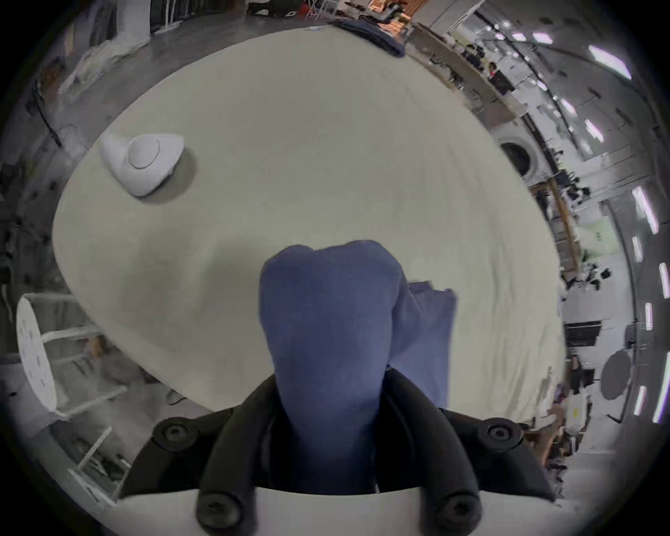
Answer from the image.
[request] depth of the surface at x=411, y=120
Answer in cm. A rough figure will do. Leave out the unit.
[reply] 31
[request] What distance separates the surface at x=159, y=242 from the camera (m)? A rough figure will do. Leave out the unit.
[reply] 0.13
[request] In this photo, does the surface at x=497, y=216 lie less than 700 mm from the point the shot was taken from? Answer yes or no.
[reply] Yes.
